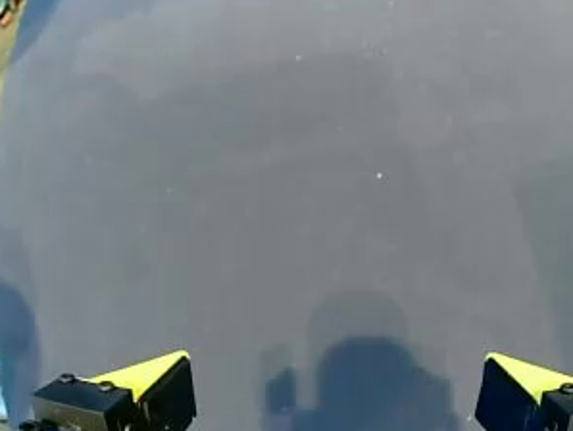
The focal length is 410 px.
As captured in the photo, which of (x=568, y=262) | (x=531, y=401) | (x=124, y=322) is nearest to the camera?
(x=531, y=401)

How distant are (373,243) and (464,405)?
136 millimetres

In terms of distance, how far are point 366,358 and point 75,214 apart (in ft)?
0.904

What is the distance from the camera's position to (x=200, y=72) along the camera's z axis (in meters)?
0.349

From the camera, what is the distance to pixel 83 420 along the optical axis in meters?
0.069

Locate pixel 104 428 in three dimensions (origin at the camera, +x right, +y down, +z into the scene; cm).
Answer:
(-3.8, 4.2, 6.8)

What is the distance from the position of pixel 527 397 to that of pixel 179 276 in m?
0.266

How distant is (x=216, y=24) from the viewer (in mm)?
362

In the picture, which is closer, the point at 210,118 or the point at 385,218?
the point at 385,218

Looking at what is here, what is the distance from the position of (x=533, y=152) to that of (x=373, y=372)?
0.212m

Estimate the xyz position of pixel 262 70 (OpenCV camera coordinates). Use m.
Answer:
(-0.023, -0.126, 0.337)

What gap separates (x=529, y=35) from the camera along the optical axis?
1.001 ft

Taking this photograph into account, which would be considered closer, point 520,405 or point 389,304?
point 520,405

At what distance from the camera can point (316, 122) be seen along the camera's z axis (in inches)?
12.43

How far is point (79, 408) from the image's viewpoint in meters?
0.069

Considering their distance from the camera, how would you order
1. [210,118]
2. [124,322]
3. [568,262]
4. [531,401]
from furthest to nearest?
[210,118] > [124,322] > [568,262] > [531,401]

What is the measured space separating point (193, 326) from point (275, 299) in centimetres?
6.7

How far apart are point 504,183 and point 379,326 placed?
0.474ft

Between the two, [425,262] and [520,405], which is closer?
[520,405]

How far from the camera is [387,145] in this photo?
301 millimetres

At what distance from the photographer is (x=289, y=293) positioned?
285mm

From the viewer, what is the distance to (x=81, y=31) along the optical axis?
1.315 ft

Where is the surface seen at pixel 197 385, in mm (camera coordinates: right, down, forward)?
(-69, 125, 277)
